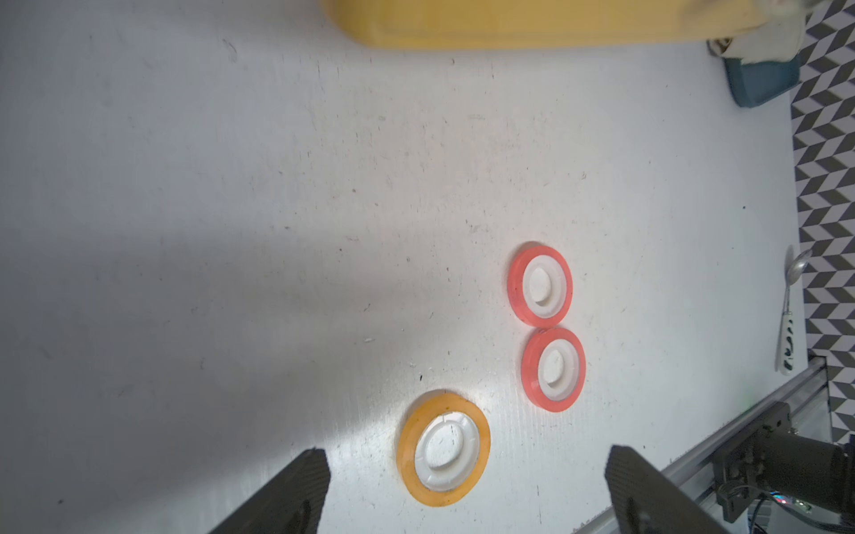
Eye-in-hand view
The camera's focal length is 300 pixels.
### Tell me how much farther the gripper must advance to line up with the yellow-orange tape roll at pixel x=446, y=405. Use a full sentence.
The gripper's remaining advance to be level with the yellow-orange tape roll at pixel x=446, y=405 is 6.3 cm.

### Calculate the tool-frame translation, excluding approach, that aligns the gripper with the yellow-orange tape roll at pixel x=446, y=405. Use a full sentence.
To line the gripper up with the yellow-orange tape roll at pixel x=446, y=405 in its own frame, it should move 0.1 cm right and 5.2 cm down.

